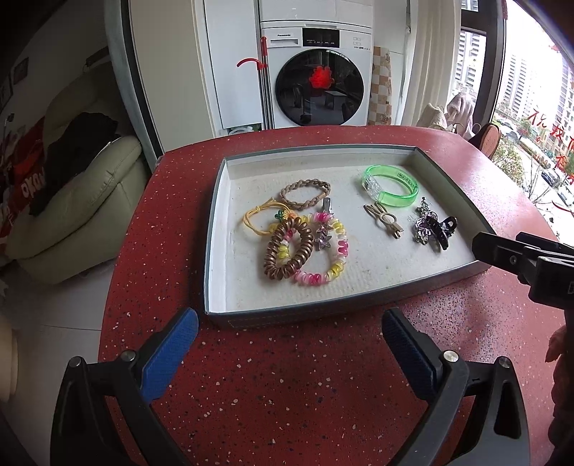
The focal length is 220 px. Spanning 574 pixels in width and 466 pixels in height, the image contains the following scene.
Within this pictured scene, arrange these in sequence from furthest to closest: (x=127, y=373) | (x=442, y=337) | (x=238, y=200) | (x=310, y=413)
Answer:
(x=238, y=200)
(x=442, y=337)
(x=310, y=413)
(x=127, y=373)

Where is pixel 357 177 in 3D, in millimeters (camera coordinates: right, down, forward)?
(89, -89, 273)

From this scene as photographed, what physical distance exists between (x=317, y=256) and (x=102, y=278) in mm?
1162

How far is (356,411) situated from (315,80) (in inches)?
50.01

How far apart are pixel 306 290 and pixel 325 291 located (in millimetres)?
16

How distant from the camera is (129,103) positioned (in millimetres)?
602

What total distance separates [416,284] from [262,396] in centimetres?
13.8

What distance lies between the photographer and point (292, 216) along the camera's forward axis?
0.716ft

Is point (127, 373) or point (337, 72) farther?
point (337, 72)

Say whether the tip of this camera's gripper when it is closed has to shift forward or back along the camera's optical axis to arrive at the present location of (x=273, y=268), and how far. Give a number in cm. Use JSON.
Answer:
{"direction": "forward", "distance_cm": 4.9}

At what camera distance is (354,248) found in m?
0.201

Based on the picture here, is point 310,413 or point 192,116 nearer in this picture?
point 310,413

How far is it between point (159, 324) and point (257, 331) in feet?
0.303

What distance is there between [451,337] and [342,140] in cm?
35.2

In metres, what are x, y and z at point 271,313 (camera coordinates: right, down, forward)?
(-0.012, 0.043, 0.137)

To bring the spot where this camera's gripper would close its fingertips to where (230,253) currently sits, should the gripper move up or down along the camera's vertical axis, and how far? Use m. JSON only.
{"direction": "up", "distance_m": 0.027}

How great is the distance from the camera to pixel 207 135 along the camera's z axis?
824mm

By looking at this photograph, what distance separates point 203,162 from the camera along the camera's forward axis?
0.337 m

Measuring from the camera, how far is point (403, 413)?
4.30 inches

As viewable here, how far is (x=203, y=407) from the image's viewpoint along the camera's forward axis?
0.121 metres

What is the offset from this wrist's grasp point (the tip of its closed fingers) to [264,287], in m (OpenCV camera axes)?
(-0.020, 0.000, 0.051)

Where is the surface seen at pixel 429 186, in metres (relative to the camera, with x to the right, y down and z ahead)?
(0.200, -0.084, 0.263)

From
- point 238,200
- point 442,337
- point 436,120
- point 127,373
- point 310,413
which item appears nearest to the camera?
point 127,373

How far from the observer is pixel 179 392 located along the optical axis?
0.419 feet

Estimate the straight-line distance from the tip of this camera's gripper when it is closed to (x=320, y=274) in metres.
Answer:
0.057

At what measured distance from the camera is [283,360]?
14.5 cm

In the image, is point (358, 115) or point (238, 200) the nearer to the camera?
point (238, 200)
